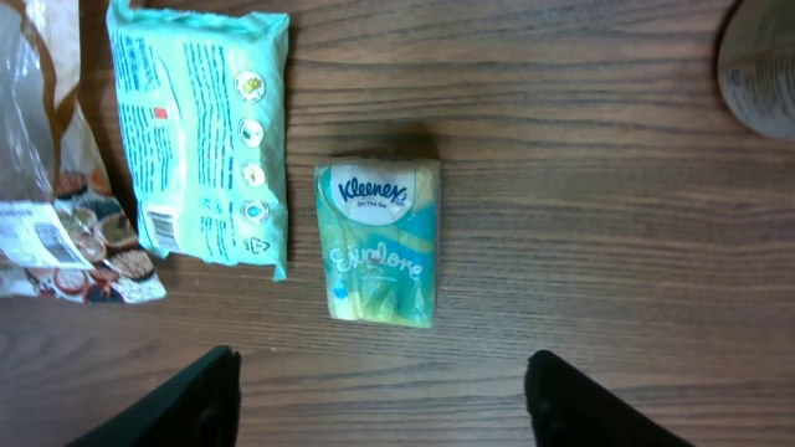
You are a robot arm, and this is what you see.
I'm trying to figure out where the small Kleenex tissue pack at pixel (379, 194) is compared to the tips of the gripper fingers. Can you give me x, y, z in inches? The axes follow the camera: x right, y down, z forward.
[-0.2, -1.8, 2.8]

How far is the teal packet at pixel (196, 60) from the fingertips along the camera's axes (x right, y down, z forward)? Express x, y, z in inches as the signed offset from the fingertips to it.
[-3.1, -3.9, 2.6]

